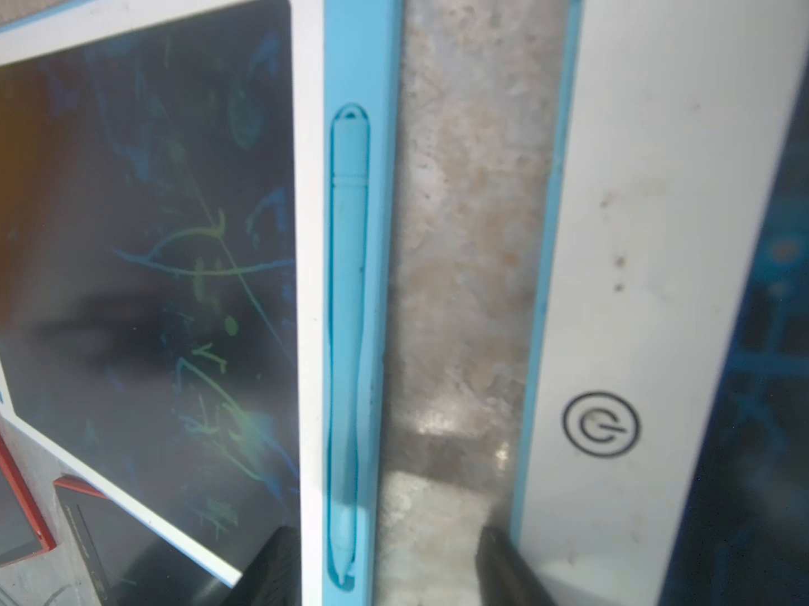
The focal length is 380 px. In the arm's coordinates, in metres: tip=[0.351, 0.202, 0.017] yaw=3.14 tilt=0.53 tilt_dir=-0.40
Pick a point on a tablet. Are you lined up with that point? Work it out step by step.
Tablet: at (131, 140)
Spot straight below the gripper: (423, 509)
Offset right in the image ≈ -0.094 m
Offset up in the image ≈ 0.096 m
Image right, in the arm's axes = (cos(yaw), sin(yaw)) = (cos(3.14), sin(3.14)) = (-1.000, 0.002)
Image up, in the arm's axes = (-sin(yaw), cos(yaw)) = (-0.002, -1.000)
Move = offset right · image right + offset up · image up = -0.094 · (-1.000, 0.002) + 0.096 · (-0.002, -1.000) = (0.094, -0.096) m
Target = tip + move = (0.351, 0.202) + (0.094, -0.096) = (0.445, 0.106) m
Length of the move = √(0.094² + (-0.096)²) = 0.134 m
Lined up (within 0.02 m)? 0.134 ≥ 0.02, so no
